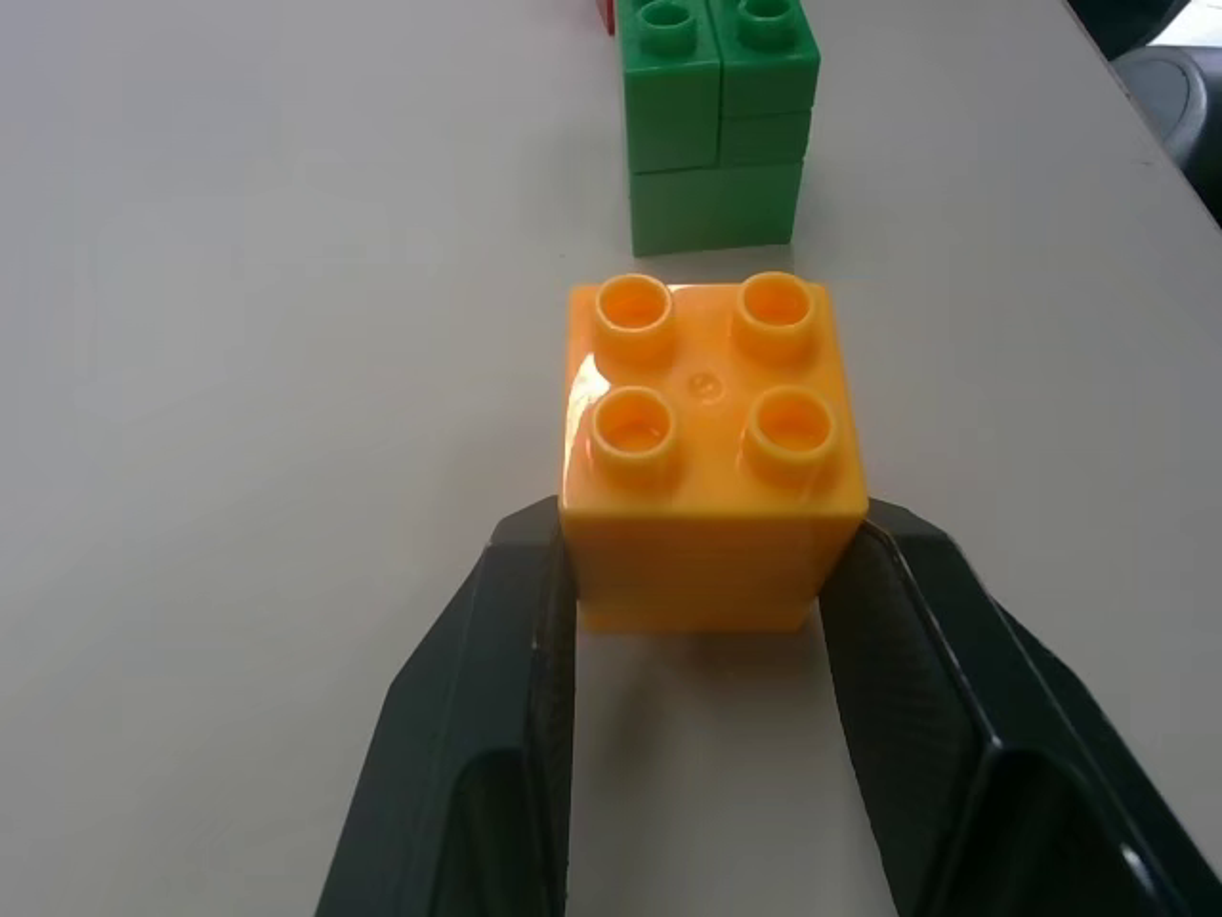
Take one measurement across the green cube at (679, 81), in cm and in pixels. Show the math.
Actual size: about 1.5 cm
Edges: (624, 86), (719, 79)
Size in the image = sqrt((719 - 624)^2 + (86 - 79)^2) = 95 px
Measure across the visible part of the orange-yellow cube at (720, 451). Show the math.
Actual size: about 3.1 cm
Edges: (563, 454), (857, 450)
Size in the image = sqrt((857 - 563)^2 + (454 - 450)^2) = 294 px
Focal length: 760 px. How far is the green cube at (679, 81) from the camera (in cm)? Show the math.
Distance from the camera = focal length * actual size / size in the image = 760 * 1.5 / 95 = 12.0 cm
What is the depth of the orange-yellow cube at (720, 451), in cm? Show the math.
Distance from the camera = focal length * actual size / size in the image = 760 * 3.1 / 294 = 8.0 cm
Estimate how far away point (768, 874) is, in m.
0.084
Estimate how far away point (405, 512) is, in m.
0.115
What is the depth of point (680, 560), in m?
0.086
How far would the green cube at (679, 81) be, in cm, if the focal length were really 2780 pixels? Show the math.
Distance from the camera = focal length * actual size / size in the image = 2780 * 1.5 / 95 = 43.9 cm
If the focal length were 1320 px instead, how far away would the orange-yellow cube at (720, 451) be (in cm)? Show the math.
Distance from the camera = focal length * actual size / size in the image = 1320 * 3.1 / 294 = 13.9 cm
